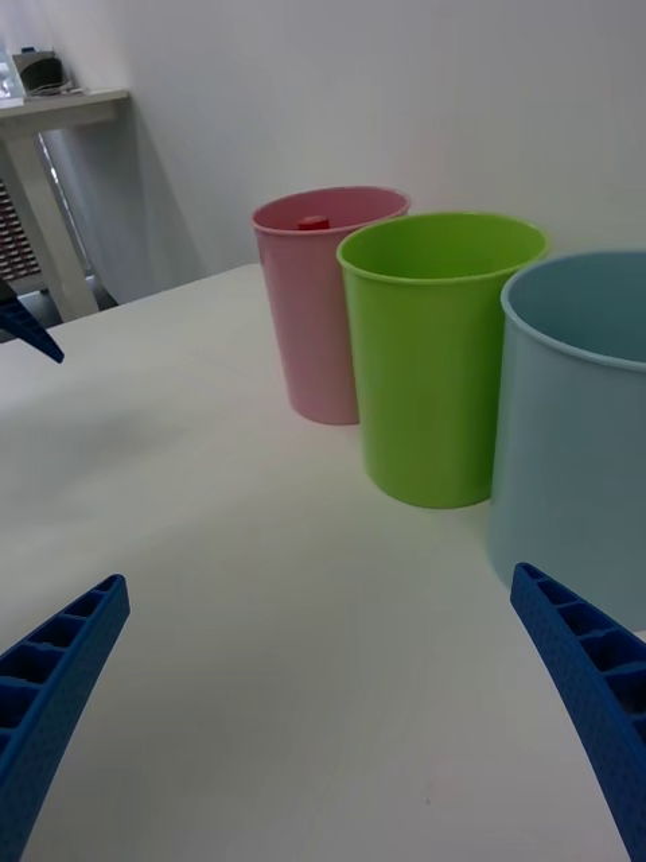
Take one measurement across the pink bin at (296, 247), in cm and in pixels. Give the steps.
Actual size ≈ 23.6 cm
Edges: (288, 390), (337, 187)
Apparent size = sqrt((337 - 288)^2 + (390 - 187)^2) = 209 px
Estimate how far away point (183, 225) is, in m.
1.470
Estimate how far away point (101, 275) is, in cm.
296.2
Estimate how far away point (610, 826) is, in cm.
28.6
